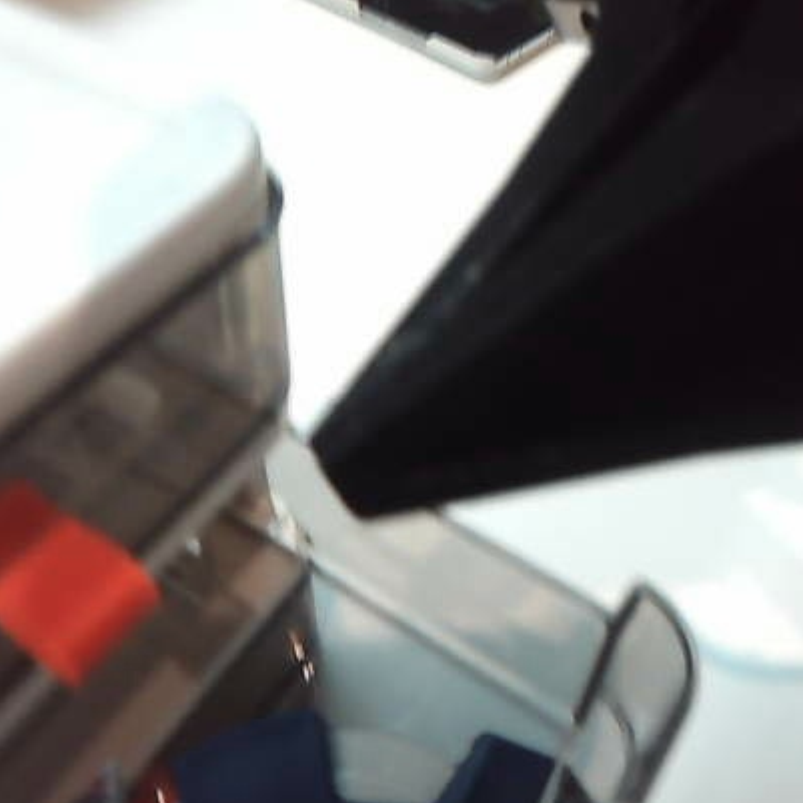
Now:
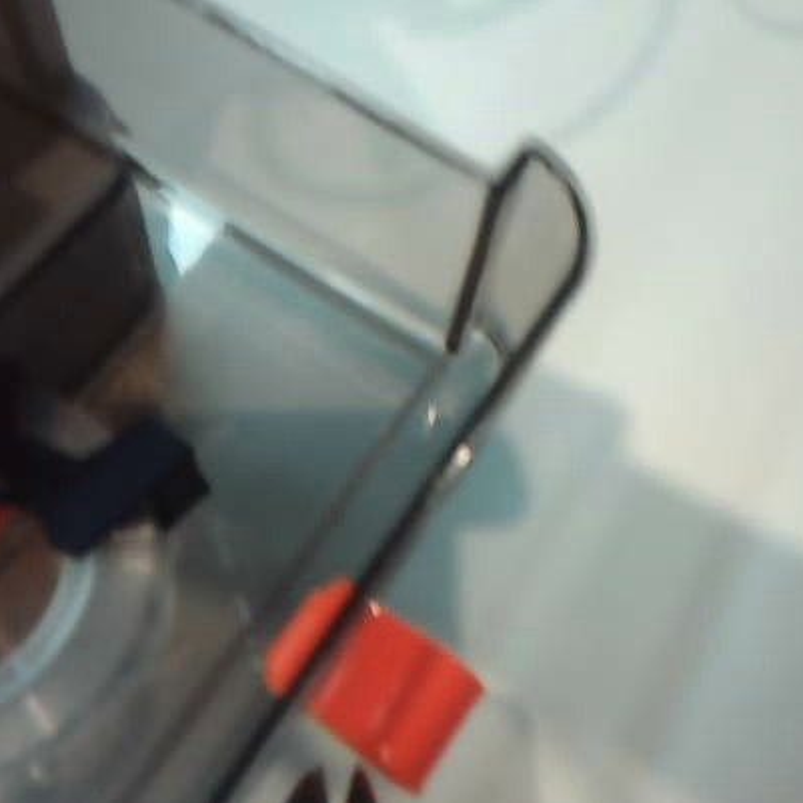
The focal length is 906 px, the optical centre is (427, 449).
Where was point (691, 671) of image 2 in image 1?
out of view
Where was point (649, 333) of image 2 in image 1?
[742, 658]
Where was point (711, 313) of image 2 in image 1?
[797, 636]
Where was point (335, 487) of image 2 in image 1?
out of view
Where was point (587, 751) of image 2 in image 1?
out of view
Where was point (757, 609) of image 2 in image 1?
out of view
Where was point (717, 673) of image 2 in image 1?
out of view
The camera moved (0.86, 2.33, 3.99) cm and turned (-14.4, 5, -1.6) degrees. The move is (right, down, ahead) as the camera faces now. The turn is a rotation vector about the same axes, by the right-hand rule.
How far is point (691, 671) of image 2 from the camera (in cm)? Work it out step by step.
In image 1: out of view, so can't triangulate
Depth: about 19.2 cm
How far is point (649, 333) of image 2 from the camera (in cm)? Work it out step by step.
In image 1: (742, 658)
Lens distortion: small
Corrected for the turn = (742, 658) rotated by (14.4, -5, 1.6) degrees = (646, 431)
Parallax in y = 431 - 333 = 98 px
Pixels from centre = 431 - 449 = -18 px
Depth = (focal length * move down - pixels from centre * move ahead) / parallax = (906 * 2.33 - (-18) * 3.99) / 98 = (2110.98 - (-71.82)) / 98 = 2182.8 / 98 = 22.3 cm
